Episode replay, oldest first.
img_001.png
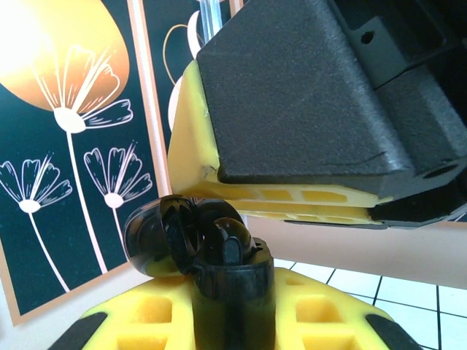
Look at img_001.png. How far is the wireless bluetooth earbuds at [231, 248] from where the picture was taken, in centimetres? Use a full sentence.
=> The picture puts the wireless bluetooth earbuds at [231, 248] at a depth of 7.2 cm.
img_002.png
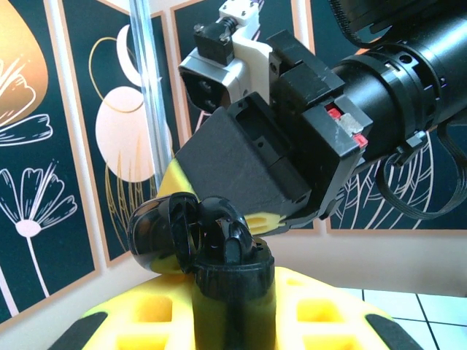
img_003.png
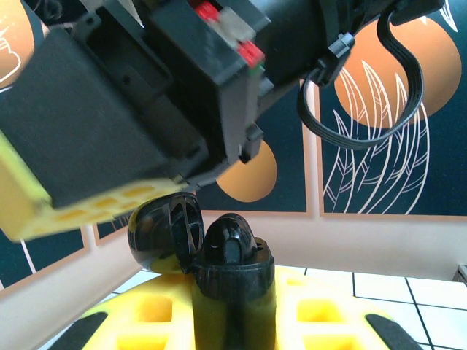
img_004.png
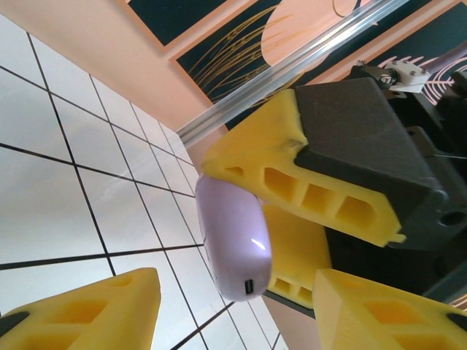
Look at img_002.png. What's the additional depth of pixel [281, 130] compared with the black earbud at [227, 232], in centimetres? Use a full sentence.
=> From the viewpoint, pixel [281, 130] is farther than the black earbud at [227, 232] by approximately 6.7 cm.
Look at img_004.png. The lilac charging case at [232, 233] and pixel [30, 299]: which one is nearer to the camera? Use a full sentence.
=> Between the lilac charging case at [232, 233] and pixel [30, 299], the one that comes first in depth is the lilac charging case at [232, 233].
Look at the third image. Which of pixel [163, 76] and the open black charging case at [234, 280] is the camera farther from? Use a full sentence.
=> Of pixel [163, 76] and the open black charging case at [234, 280], the one with the larger depth is pixel [163, 76].
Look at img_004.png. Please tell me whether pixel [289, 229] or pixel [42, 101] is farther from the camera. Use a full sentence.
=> Between pixel [289, 229] and pixel [42, 101], the more distant from the lens is pixel [42, 101].
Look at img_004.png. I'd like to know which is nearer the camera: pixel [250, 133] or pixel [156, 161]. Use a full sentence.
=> Between pixel [250, 133] and pixel [156, 161], the lens is nearest to pixel [250, 133].
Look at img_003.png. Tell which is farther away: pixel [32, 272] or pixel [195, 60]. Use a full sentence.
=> Between pixel [195, 60] and pixel [32, 272], the one that lies farther from the camera is pixel [32, 272].
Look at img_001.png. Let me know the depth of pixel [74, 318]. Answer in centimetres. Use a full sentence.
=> Pixel [74, 318] lies at roughly 51.1 cm from the camera.
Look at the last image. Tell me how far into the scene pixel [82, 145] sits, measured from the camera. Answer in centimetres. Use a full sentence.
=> Looking through the camera, pixel [82, 145] is about 32.3 cm away.
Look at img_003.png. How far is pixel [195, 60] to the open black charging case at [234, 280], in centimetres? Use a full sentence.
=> As the crow flies, pixel [195, 60] to the open black charging case at [234, 280] is 4.8 cm.
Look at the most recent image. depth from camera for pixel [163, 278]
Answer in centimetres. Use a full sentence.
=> In camera coordinates, pixel [163, 278] has a depth of 32.0 cm.
